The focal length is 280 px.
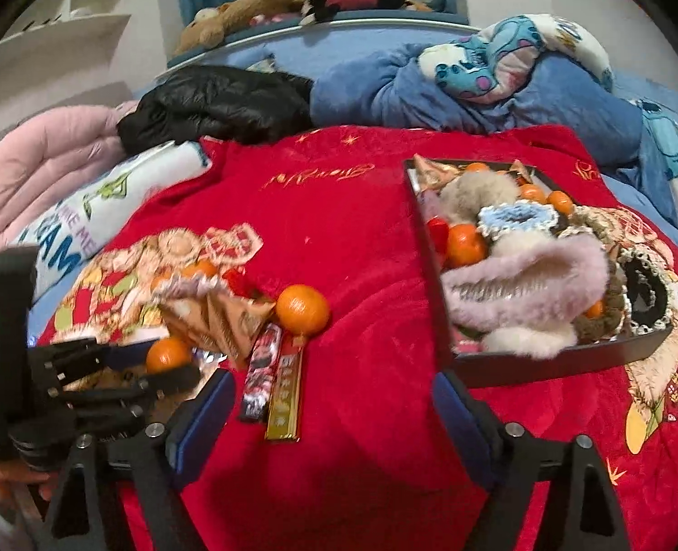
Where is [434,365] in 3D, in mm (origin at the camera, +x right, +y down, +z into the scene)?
(60, 55, 162)

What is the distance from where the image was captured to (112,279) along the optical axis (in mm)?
268

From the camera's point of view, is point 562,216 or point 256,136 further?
point 256,136

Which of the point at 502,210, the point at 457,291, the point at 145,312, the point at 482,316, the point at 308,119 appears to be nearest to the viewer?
the point at 482,316

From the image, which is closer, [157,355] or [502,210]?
[157,355]

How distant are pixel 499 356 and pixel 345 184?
34.0 cm

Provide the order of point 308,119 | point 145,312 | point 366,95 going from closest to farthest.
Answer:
point 145,312
point 366,95
point 308,119

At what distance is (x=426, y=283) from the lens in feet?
0.711

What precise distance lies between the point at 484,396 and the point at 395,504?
81 mm

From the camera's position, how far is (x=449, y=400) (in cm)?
8.8

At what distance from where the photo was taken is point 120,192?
0.384 m

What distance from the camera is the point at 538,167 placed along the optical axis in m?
0.376

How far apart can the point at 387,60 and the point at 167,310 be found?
2.640 ft

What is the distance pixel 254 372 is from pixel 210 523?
0.105 metres

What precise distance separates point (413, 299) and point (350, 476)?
14.0 cm

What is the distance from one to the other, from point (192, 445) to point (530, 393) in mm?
179

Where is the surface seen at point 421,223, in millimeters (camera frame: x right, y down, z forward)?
(71, -46, 232)

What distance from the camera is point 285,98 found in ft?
2.283

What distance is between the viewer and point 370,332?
19.1 centimetres

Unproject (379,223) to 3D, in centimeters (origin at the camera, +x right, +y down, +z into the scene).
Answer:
(4.5, -5.7, 30.5)

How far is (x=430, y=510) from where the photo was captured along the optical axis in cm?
9.7

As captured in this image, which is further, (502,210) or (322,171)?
(322,171)

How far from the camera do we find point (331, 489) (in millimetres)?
112
